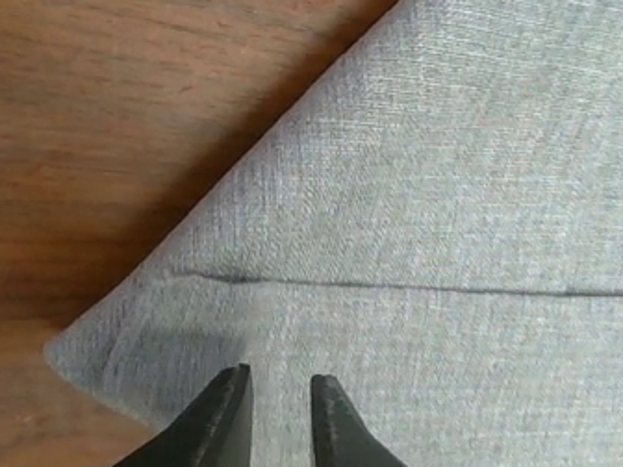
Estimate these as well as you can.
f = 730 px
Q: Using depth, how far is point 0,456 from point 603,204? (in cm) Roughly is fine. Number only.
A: 19
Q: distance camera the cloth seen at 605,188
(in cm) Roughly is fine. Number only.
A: 22
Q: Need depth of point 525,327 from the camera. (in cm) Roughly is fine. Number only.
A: 22
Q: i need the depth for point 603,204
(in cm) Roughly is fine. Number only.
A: 23
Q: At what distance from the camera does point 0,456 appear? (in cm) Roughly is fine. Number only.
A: 17
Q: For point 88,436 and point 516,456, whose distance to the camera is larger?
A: point 516,456
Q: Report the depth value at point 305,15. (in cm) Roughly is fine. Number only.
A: 18
